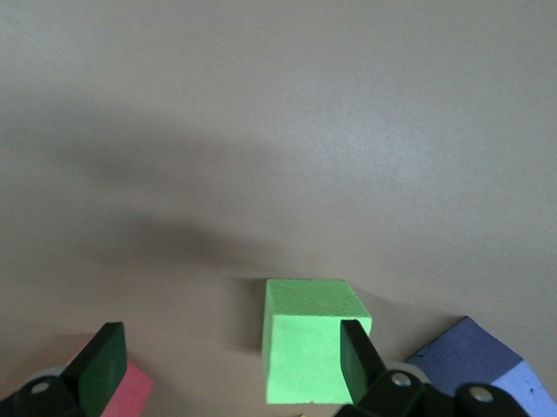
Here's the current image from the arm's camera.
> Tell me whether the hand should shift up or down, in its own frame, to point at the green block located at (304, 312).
It's down in the gripper's frame.
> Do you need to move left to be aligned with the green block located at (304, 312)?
no
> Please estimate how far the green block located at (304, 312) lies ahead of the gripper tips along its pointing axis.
Roughly 0.057m ahead of the tips.
